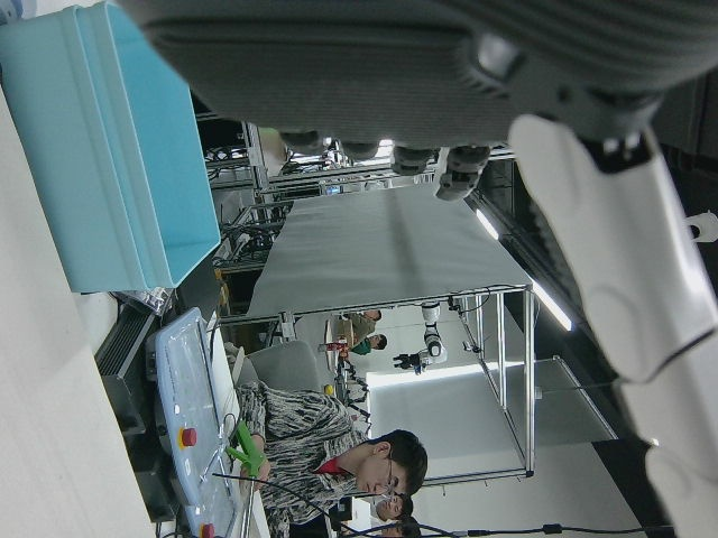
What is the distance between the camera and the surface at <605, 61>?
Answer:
6.6 cm
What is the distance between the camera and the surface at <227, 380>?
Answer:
126.2 cm
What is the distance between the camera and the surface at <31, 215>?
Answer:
55.4 cm
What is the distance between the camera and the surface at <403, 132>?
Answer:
9.8 cm
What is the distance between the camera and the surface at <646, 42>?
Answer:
6.3 cm
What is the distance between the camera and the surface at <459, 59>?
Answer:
7.7 cm
